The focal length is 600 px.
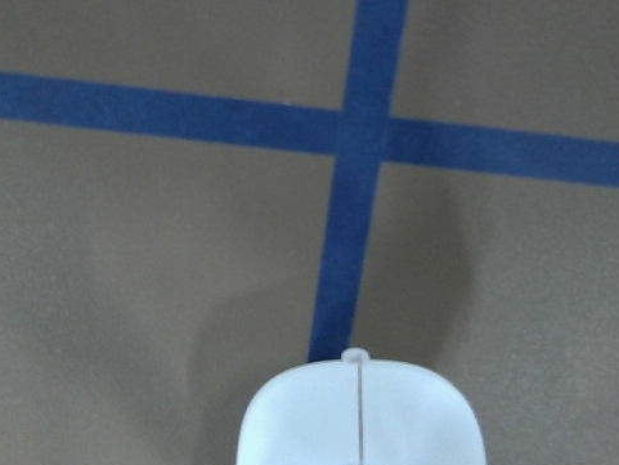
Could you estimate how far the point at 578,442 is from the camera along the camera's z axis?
0.159 metres

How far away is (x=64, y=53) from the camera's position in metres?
0.124

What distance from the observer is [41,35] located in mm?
123

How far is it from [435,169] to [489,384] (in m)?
0.060

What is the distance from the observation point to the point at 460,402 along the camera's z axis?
130 millimetres

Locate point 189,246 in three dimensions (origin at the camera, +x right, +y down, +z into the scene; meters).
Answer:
(-0.028, 0.003, 0.140)

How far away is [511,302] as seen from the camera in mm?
144

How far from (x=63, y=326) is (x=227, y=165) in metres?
0.059

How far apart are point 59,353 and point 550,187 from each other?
0.125 metres

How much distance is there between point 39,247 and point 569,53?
0.410ft

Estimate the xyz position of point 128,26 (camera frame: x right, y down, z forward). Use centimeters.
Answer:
(-3.7, -4.2, 12.2)

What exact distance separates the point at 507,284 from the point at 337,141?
0.054 meters

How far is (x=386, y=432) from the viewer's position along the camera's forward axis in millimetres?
128

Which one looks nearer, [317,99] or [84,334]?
[317,99]

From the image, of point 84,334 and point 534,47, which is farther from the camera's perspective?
point 84,334

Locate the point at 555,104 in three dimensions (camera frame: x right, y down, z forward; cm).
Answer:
(5.2, -2.7, 12.6)

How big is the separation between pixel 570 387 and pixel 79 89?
13.8 cm

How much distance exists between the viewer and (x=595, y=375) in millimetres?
151

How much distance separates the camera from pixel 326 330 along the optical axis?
0.147 metres

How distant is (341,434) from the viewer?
12.9 centimetres

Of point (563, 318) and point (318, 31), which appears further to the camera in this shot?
point (563, 318)
